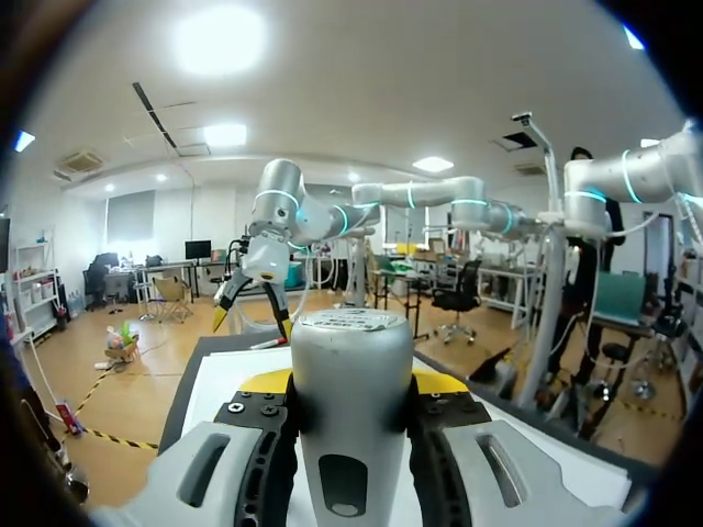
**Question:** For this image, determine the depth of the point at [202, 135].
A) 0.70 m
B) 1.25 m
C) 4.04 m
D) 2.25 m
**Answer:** D)

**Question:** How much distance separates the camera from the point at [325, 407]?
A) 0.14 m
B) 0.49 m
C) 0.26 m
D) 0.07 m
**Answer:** D)

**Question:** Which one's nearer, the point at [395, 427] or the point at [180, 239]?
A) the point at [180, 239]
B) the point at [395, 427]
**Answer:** B)

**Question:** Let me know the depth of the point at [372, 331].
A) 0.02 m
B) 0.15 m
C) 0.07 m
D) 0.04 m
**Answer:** C)

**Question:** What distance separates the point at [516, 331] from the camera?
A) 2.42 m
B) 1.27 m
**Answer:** A)

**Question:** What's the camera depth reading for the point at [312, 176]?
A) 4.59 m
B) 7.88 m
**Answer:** A)

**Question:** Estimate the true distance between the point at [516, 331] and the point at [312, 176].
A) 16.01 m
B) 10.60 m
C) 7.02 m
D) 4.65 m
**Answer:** D)

